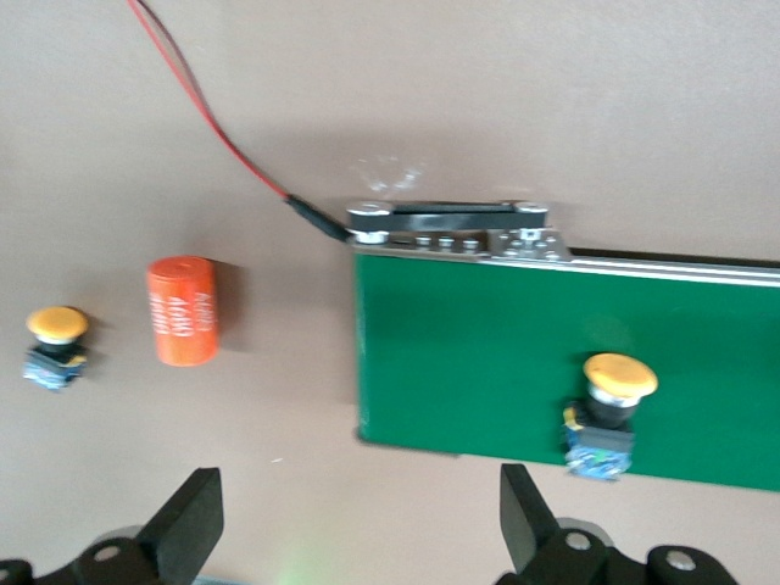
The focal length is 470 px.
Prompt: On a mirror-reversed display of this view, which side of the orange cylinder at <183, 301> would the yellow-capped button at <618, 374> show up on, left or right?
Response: left

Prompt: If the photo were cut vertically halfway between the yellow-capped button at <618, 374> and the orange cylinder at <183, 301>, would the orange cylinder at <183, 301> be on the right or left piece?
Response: left

